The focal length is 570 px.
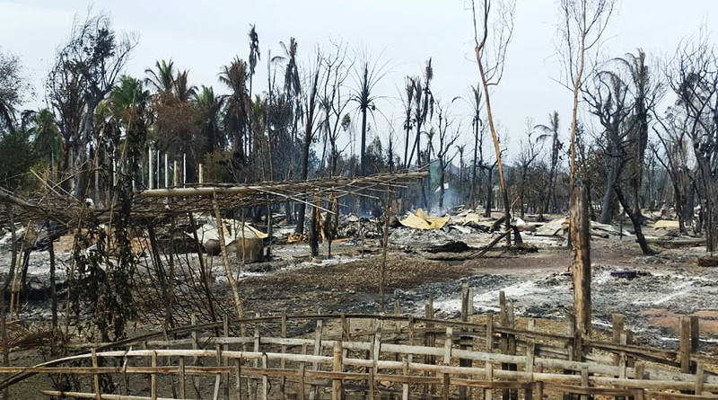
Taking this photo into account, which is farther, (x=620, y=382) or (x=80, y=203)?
(x=80, y=203)

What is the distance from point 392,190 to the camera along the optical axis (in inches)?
314

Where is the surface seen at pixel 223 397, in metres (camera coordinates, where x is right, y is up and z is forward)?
(-1.47, -2.14, 6.16)

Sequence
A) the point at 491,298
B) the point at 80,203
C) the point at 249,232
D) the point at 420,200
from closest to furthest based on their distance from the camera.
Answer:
the point at 80,203 < the point at 491,298 < the point at 249,232 < the point at 420,200

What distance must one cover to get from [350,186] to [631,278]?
9.39 meters

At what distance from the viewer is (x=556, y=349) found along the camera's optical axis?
4.59 metres

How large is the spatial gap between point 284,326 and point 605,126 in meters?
26.0

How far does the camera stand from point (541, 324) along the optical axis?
9211 millimetres

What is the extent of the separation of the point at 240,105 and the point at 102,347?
105 feet

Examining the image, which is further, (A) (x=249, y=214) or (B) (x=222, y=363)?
(A) (x=249, y=214)

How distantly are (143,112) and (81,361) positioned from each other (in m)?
2.79

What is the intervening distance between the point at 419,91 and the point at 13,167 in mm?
27495

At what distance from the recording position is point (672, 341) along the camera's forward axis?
314 inches

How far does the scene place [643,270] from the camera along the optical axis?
580 inches

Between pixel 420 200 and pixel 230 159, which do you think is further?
pixel 420 200

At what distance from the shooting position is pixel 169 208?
705 centimetres

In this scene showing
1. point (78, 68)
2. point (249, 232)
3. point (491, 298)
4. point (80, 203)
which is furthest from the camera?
point (78, 68)

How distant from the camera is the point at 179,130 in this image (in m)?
34.2

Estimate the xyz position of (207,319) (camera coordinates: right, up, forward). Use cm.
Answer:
(-217, -172, 816)

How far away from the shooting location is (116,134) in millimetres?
5992

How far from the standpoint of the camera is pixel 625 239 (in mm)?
24125

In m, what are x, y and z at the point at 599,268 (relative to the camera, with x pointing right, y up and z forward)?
(6.31, -1.79, 14.94)

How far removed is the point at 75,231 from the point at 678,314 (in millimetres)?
9420
